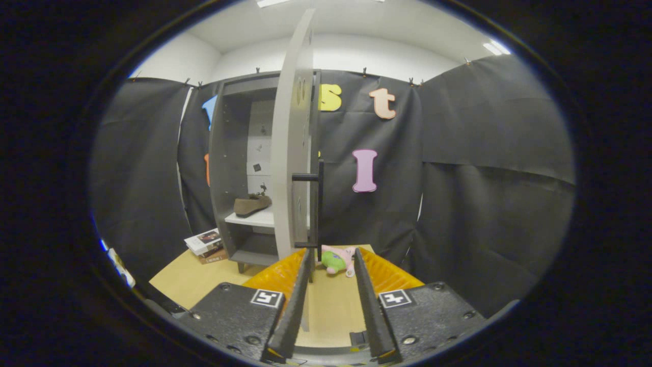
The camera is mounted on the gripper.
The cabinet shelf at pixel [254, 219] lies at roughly 57.3cm from the camera.
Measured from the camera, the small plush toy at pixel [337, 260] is 68.2cm away.
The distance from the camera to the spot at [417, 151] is 103.7cm.
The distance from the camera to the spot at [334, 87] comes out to 90.2cm.
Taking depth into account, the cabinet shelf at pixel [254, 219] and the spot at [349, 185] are 65.3cm apart.
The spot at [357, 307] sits 44.5cm from the camera.
